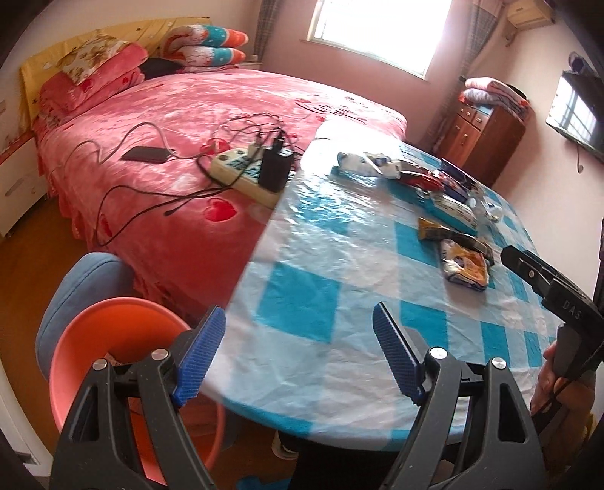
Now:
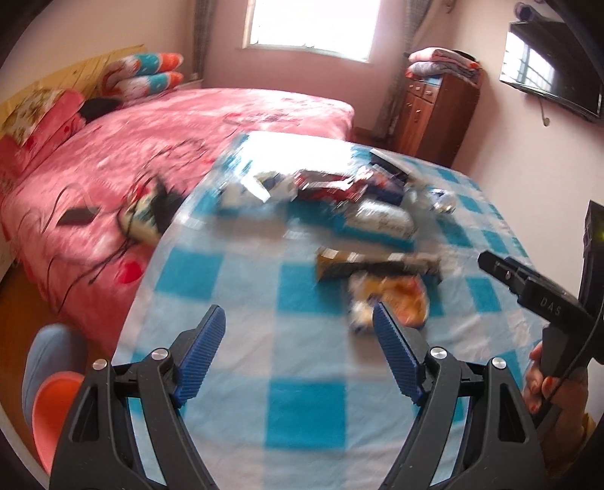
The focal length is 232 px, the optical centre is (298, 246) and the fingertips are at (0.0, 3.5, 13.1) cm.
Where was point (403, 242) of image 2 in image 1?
[471, 229]
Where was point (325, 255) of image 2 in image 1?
[427, 221]
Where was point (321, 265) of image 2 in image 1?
[423, 228]
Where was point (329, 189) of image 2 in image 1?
[425, 177]
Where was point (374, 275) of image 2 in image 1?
[457, 244]
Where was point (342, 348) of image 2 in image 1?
[441, 289]
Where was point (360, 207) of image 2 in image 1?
[443, 197]
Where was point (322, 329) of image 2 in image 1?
[427, 273]
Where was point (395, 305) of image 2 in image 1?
[470, 268]
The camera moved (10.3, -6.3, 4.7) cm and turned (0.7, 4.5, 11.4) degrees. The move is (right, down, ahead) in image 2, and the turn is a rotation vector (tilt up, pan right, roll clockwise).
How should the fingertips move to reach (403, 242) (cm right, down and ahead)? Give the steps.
In image 1: (471, 229)
Lens distortion: too large to triangulate
Estimated depth ≈ 24.8 cm
Right of the camera ≈ 12.1 cm
Down from the camera ≈ -0.5 cm
Offset = (right, down, depth) - fingertips = (12.1, -0.5, 24.8) - (0.0, 3.5, 13.1) = (12.1, -4.0, 11.7) cm
If I closed now, would that point be between the fingertips? no
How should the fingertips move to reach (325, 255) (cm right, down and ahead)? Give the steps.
In image 1: (427, 221)
Lens distortion: too large to triangulate
Estimated depth ≈ 21.6 cm
Right of the camera = (x - centre x) · depth / focal length = (325 - 298) · 21.6 / 232 = 2.5 cm
Down from the camera = (y - centre y) · depth / focal length = (255 - 246) · 21.6 / 232 = 0.8 cm
Offset = (right, down, depth) - fingertips = (2.5, 0.8, 21.6) - (0.0, 3.5, 13.1) = (2.5, -2.7, 8.5) cm
If I closed now, would that point be between the fingertips? no
